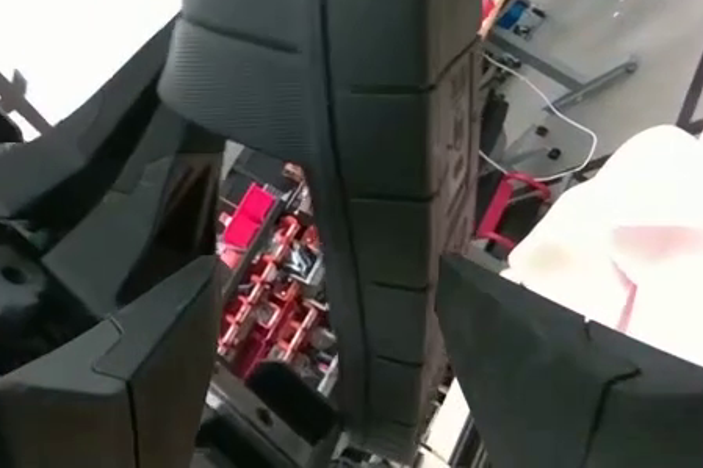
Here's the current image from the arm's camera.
**To bring the pink slide @ (652, 232) horizontally closer to the ribbed sole @ (378, 265), is moving it leftward in the image the wrong way?**
no

**If the hand sits mid-frame, which side of it, left or right, has less room to spare because of the pink slide @ (652, 232)?**
right

**Moving at the same steady speed straight from the camera, which could the gripper reach last, the ribbed sole @ (378, 265) or the pink slide @ (652, 232)?**
the pink slide

**Suppose the gripper picks items starting from the bottom of the frame and working up. Which of the black slide @ (354, 91) or the pink slide @ (652, 232) does it pick first?**
the pink slide

**Leaving out the nearer of the pink slide @ (652, 232) and the black slide @ (354, 91) to the camera, is the black slide @ (354, 91) the one left?**
no

**To crop the ribbed sole @ (378, 265) out of the photo while keeping the black slide @ (354, 91), which edge should you trim from: top or bottom?**
bottom

